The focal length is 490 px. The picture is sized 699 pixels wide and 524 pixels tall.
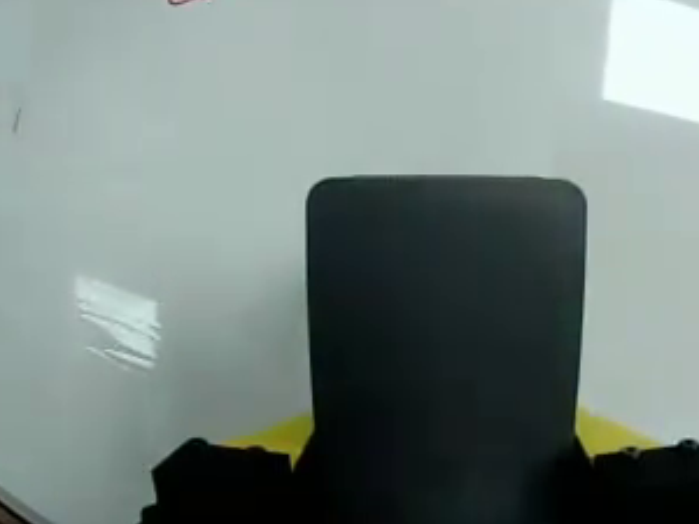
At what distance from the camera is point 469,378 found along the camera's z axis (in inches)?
3.28

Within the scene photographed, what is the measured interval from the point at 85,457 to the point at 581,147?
0.27 meters

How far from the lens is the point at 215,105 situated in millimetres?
177

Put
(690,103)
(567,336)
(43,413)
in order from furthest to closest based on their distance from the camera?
(43,413), (690,103), (567,336)

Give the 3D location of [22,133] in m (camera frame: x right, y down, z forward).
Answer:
(-0.171, -0.060, 0.205)

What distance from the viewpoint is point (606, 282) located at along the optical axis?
0.496ft

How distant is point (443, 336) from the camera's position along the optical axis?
8.3 cm

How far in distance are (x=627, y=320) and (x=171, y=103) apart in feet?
0.63

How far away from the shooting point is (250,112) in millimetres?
174

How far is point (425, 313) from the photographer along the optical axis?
3.29 inches

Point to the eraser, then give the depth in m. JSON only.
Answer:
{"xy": [446, 394], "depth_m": 0.084}

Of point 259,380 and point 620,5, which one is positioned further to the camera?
point 259,380

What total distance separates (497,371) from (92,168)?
19.0cm

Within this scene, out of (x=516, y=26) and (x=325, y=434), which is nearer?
(x=325, y=434)

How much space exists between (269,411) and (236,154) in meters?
0.10

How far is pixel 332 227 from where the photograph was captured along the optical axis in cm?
8.5

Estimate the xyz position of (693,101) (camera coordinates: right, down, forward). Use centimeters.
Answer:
(12.1, -5.7, 13.7)

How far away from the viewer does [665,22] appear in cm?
13.5
